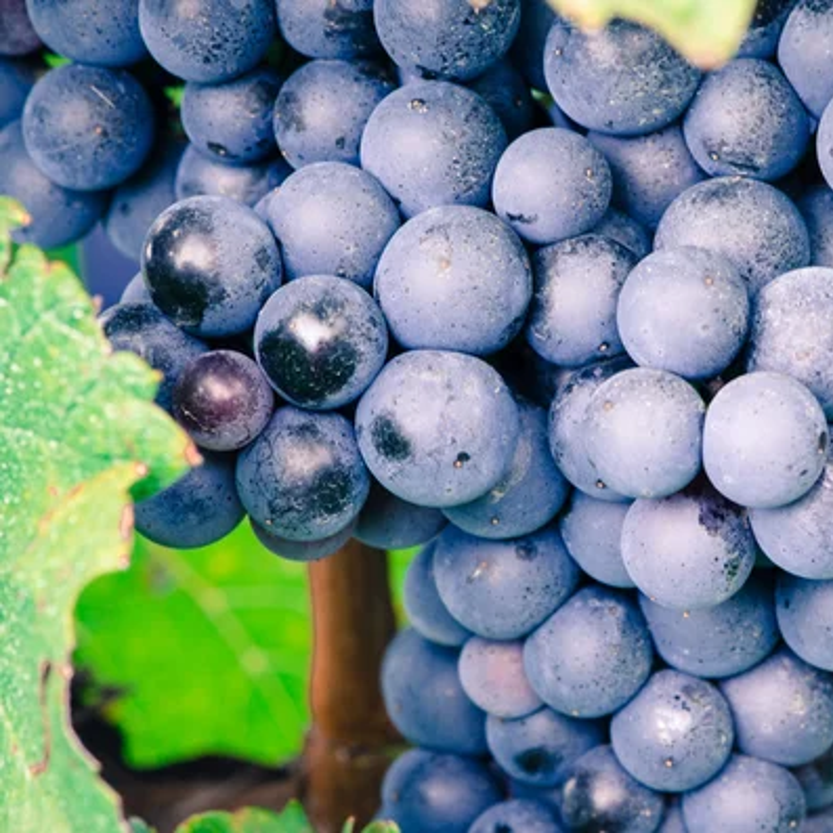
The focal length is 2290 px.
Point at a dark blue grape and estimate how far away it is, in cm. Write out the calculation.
Location: (437, 429)
Edge pixels: (359, 410), (515, 445)
Apparent size = sqrt((515 - 359)**2 + (445 - 410)**2) = 160 px
True size ~ 1.6 cm
Distance = focal length * true size / apparent size = 2290 * 1.6 / 160 = 22.9 cm
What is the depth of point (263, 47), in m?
0.247
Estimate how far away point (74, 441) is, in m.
0.218
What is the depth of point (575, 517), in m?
0.246
